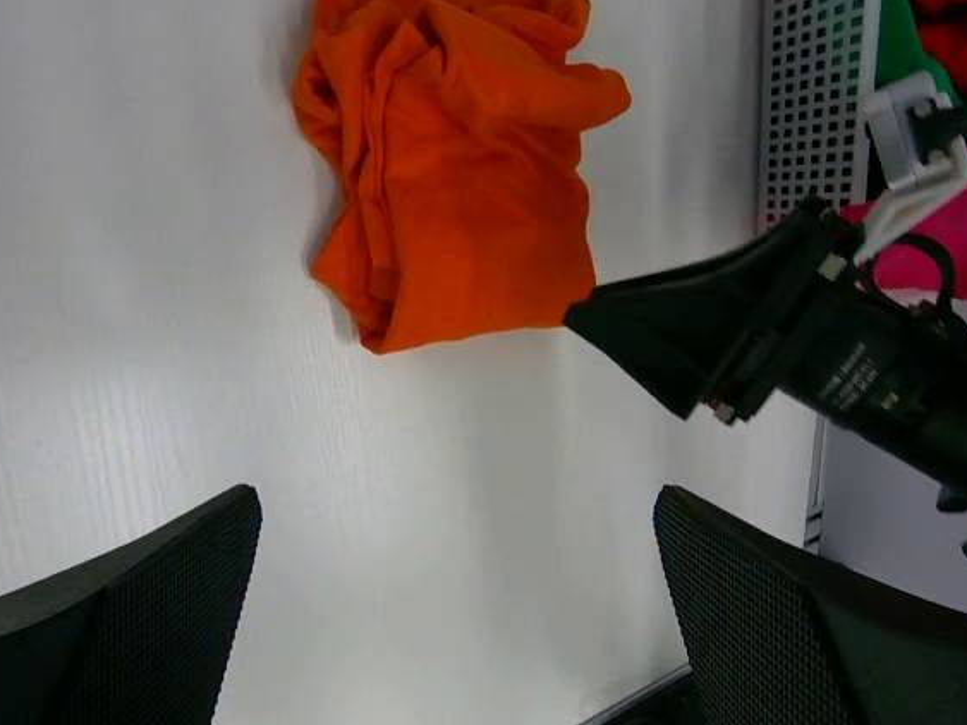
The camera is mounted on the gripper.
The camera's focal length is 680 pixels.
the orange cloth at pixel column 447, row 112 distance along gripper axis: 25.1 cm
